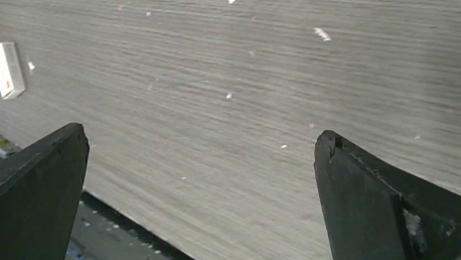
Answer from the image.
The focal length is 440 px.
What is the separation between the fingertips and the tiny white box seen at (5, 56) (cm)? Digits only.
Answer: 38.7
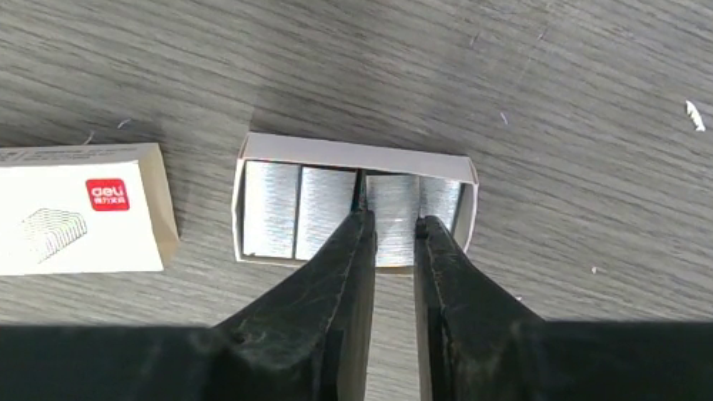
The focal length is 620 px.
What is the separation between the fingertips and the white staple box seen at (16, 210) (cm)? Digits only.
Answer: 8.4
